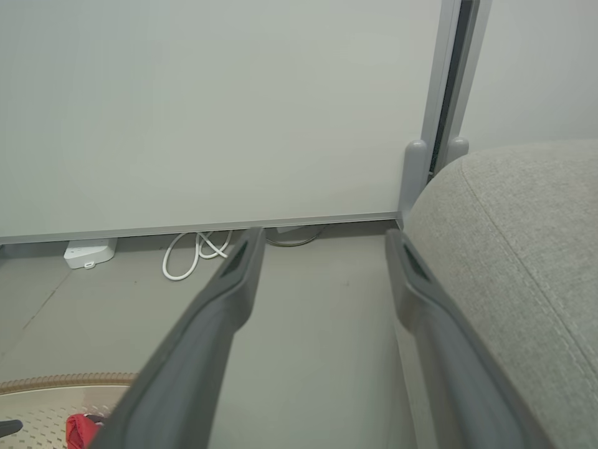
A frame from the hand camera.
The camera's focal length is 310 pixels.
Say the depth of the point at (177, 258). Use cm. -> Approximately 70.1 cm
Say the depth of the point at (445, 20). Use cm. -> Approximately 42.3 cm
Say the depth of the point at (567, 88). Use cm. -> Approximately 47.0 cm
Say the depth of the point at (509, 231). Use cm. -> Approximately 19.8 cm
